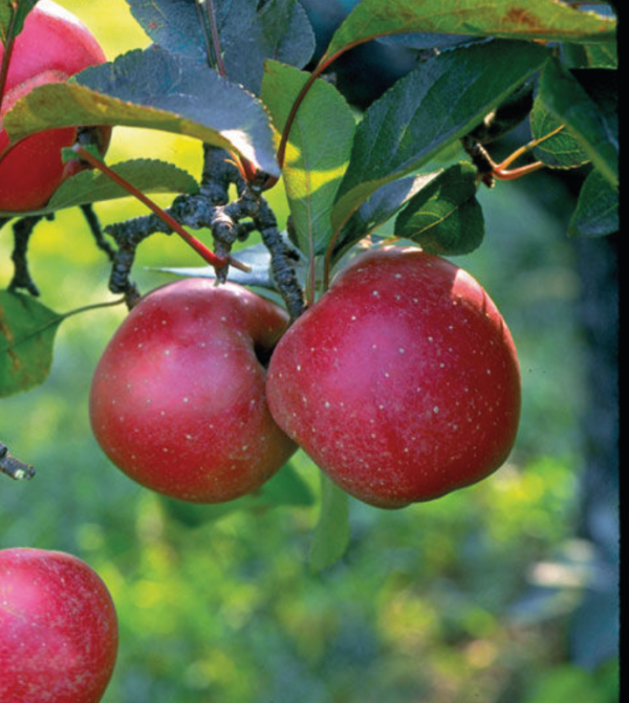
Depth estimate for the green leaf at 431,113, please. Answer: about 45.1 centimeters
The green leaf at 431,113 is how far from the ripe red apple at 398,379? Answer: about 8.1 centimeters
What's the camera's distance to the ripe red apple at 398,379? Answer: about 48.0 centimeters
the depth at the apple cluster at 313,386? Answer: about 48.7 centimeters
Give me the range from the camera to pixel 196,409. Answer: about 52.7 centimeters
what is distance between pixel 303,394 and the apple cluster at 313,386 Answer: about 0.6 centimeters
